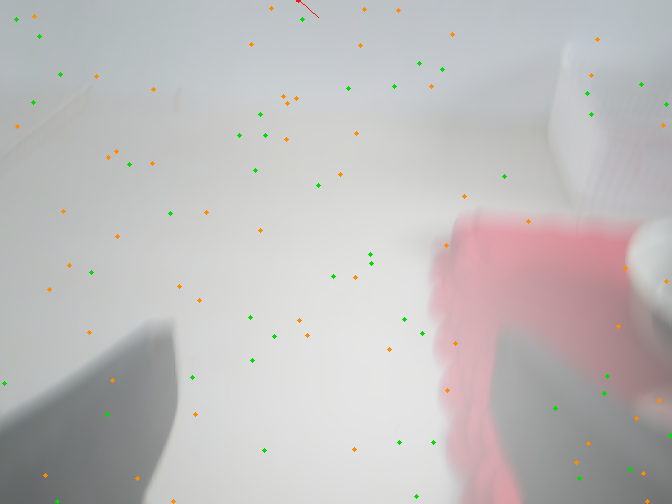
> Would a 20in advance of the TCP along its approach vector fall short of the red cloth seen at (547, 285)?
No.
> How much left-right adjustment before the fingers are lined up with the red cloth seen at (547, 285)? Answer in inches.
5.6 to the right
